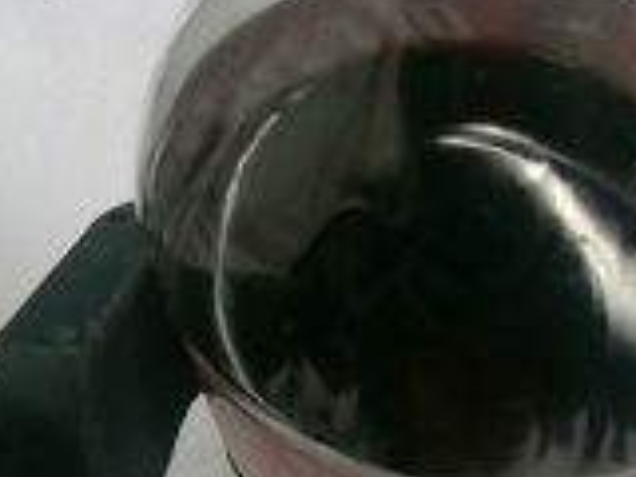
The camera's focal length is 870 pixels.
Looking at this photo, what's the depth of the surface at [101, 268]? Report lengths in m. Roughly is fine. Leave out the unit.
0.09

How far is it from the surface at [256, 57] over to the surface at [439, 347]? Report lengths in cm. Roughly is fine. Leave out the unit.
3

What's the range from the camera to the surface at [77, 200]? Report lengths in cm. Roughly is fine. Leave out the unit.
24

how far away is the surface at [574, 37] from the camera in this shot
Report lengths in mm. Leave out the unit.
63

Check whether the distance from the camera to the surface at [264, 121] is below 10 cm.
yes

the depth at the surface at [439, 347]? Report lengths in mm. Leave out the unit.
71

